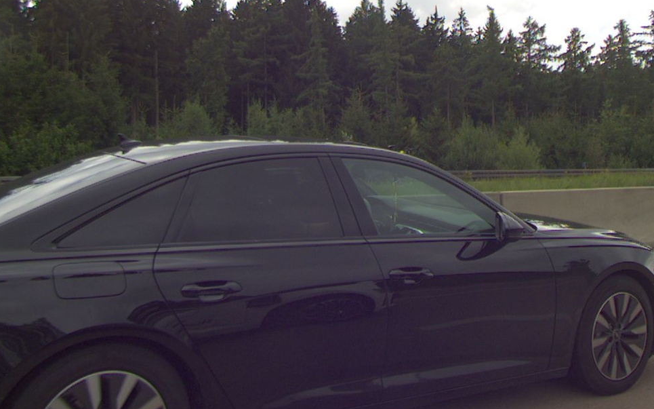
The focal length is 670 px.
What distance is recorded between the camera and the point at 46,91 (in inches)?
1535

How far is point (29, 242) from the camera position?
3088 millimetres

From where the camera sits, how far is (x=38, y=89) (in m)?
39.4

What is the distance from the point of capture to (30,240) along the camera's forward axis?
10.7 ft
